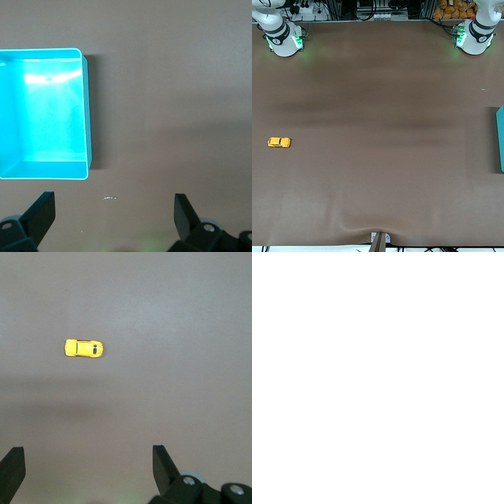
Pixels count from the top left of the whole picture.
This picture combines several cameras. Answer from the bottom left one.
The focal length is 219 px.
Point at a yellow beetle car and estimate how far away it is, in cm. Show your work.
Location: (84, 348)
Edges: (64, 347), (103, 349)
Apparent size = √((103 − 64)² + (349 − 347)²) = 39 px
Physical size ≈ 10.6 cm
Depth = focal length × physical size / apparent size = 219 × 10.6 / 39 = 59.5 cm
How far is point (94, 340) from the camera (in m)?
0.622
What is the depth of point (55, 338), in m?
0.627
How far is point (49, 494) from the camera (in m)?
0.693
